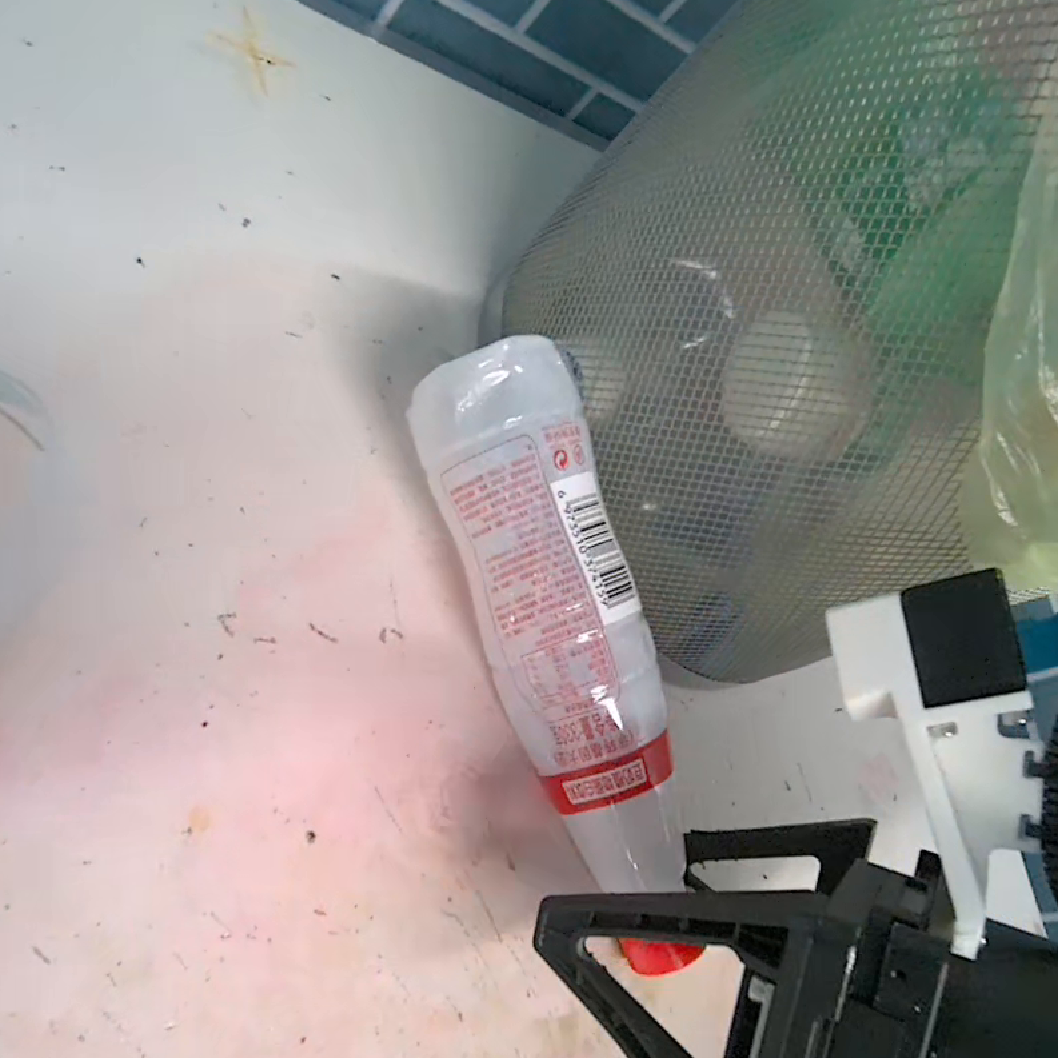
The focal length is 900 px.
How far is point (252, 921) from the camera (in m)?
0.247
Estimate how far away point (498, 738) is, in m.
0.321
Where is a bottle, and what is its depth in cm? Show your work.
Location: (502, 438)
Edge pixels: (483, 646), (638, 600)
Apparent size = √((638 - 483)² + (646 - 600)²) = 162 px
Physical size ≈ 5.2 cm
Depth = focal length × physical size / apparent size = 900 × 5.2 / 162 = 28.9 cm
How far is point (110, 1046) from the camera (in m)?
0.216
